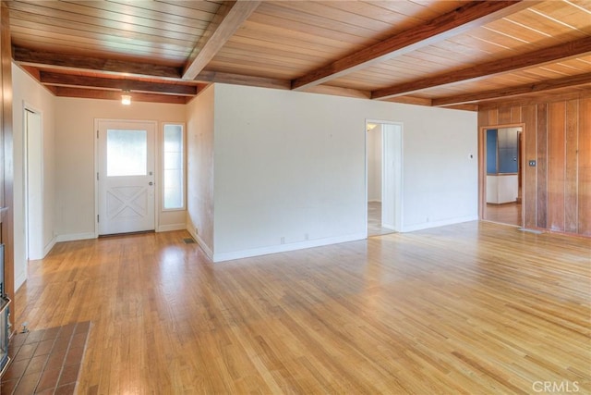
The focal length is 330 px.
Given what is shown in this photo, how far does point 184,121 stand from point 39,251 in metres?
3.41

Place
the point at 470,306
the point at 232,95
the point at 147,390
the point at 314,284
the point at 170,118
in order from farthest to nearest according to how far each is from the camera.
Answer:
1. the point at 170,118
2. the point at 232,95
3. the point at 314,284
4. the point at 470,306
5. the point at 147,390

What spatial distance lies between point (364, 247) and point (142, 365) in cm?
391

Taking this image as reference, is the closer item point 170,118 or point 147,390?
point 147,390

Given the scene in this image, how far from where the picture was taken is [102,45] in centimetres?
346

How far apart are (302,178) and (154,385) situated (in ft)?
12.2

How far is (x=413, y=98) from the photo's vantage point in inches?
258

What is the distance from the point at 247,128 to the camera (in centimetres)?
485

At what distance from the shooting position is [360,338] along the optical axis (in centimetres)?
267

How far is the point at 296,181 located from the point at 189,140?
8.29 ft

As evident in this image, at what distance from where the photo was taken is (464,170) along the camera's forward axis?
745cm

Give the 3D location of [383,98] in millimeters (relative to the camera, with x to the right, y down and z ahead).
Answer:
(1572, -1761, 5832)

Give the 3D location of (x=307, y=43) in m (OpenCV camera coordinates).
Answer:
(0.12, -1.62, 3.45)

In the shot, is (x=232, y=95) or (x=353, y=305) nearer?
(x=353, y=305)

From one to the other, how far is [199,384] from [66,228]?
17.1 feet

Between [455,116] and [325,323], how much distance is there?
20.2 feet

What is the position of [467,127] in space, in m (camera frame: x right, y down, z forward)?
(3.91, -1.59, 7.43)

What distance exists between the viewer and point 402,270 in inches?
170

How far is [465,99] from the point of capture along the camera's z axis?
20.8ft

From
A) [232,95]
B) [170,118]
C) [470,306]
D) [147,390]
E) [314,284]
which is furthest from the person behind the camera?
[170,118]

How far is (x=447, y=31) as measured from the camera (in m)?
2.76

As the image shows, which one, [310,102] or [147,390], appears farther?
[310,102]

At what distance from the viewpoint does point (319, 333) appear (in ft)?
9.03
